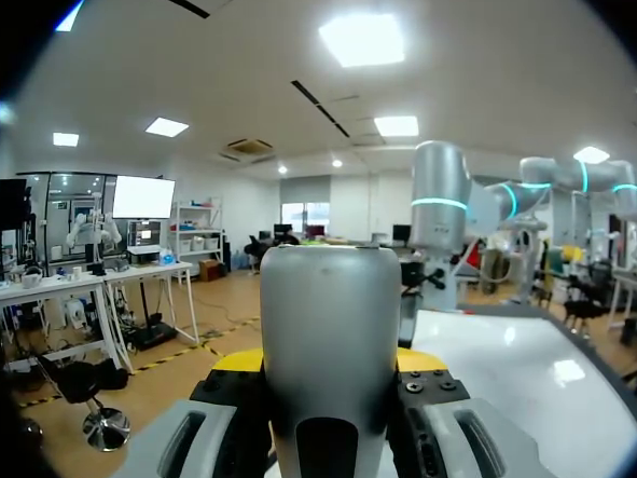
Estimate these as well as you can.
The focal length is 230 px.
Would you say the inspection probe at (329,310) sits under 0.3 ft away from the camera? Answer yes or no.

yes

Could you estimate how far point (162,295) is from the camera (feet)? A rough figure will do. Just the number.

10

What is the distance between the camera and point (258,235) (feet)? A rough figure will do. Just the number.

19

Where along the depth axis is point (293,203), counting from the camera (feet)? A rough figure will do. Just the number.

19

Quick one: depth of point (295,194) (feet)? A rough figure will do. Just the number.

19

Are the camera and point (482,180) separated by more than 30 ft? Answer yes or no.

no

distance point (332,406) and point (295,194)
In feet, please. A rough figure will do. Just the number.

19

